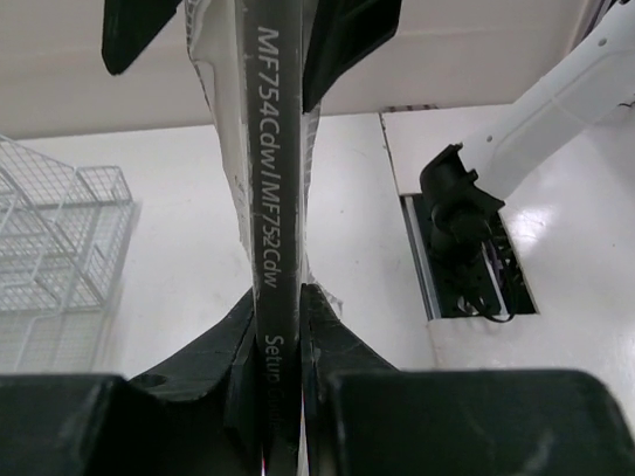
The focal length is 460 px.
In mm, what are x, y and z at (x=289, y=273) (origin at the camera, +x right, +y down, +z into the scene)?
(-6, 7, 90)

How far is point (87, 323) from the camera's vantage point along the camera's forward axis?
1.802 feet

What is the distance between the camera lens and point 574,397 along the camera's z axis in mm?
34

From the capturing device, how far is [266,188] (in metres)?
0.08

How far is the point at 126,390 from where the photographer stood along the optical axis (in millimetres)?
34

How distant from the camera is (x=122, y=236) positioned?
633mm

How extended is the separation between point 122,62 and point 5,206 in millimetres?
608

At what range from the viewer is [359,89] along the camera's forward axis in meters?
0.76

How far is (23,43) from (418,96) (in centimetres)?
61.9

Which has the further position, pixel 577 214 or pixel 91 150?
pixel 91 150

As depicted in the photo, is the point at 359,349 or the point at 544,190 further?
the point at 544,190

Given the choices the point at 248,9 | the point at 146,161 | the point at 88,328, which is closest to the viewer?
the point at 248,9

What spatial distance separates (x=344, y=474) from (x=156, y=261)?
616mm

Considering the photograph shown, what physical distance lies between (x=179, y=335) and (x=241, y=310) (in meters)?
0.46

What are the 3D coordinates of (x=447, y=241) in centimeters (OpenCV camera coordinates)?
(15.2, 0.4, 54.4)

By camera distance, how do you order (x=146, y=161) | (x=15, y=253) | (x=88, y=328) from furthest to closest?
(x=146, y=161) > (x=15, y=253) > (x=88, y=328)

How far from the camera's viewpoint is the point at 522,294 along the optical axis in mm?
561

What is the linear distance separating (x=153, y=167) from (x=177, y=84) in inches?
5.51

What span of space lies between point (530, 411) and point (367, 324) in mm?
518

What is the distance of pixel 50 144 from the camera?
76.6 centimetres

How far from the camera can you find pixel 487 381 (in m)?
0.03

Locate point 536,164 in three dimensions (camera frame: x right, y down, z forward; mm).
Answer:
(215, -72, 456)

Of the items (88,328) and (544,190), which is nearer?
(88,328)
